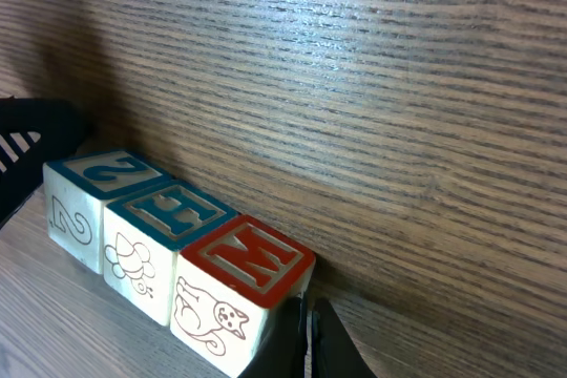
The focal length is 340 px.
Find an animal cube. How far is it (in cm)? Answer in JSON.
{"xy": [245, 267], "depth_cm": 9.4}
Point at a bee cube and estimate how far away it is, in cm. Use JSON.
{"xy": [163, 216], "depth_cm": 10.5}
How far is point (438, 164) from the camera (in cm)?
8.2
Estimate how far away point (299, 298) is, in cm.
8.8
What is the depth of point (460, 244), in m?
0.09
